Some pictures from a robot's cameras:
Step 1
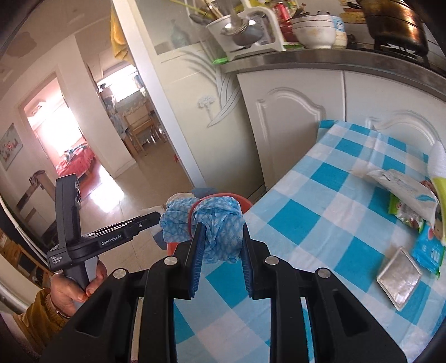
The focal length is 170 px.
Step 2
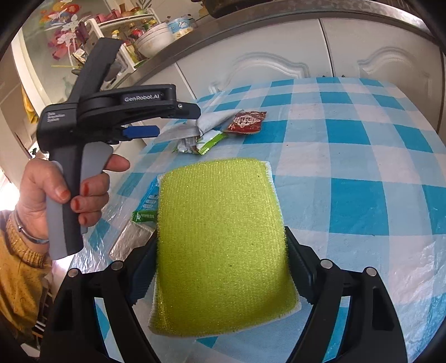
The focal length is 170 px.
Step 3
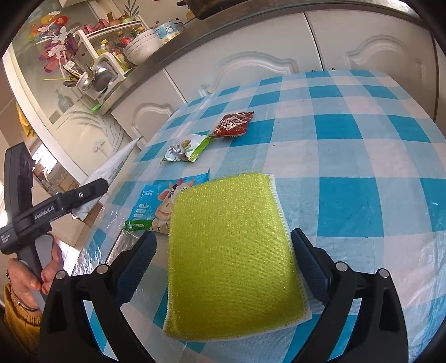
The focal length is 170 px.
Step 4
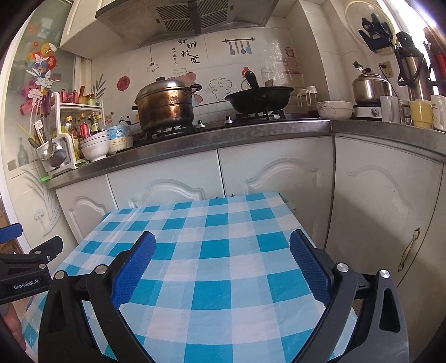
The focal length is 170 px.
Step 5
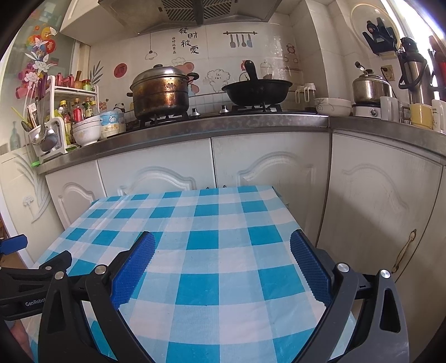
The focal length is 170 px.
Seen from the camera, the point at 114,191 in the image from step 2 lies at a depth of 11.7in.
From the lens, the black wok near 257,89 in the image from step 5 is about 22.3in away.
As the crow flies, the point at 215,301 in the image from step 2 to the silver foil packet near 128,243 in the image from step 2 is 5.6in.
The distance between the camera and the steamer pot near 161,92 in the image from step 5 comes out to 22.2in.
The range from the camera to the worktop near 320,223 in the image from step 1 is 7.8in.
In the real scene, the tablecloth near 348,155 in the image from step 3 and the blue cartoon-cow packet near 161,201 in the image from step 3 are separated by 8.0in, point to point.
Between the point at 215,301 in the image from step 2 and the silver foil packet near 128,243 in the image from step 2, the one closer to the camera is the point at 215,301 in the image from step 2.
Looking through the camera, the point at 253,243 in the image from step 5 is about 11.1in away.
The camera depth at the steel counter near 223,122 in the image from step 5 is 17.5in.
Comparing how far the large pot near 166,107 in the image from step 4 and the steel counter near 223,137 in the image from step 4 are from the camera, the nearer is the steel counter.
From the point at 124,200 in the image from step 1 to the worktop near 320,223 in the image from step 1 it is 72.3in.
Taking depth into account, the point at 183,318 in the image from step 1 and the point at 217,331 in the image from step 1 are 1.8in apart.
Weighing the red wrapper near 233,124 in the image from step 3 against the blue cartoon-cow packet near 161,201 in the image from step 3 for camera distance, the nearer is the blue cartoon-cow packet.
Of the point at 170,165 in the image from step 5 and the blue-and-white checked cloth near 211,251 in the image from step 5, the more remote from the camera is the point at 170,165 in the image from step 5.
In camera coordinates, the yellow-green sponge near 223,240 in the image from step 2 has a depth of 3.7in.
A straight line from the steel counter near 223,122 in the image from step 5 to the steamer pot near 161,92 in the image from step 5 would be 12.8in long.
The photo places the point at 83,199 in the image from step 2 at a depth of 4.4in.
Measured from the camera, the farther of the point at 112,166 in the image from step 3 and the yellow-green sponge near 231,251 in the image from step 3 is the point at 112,166 in the image from step 3.
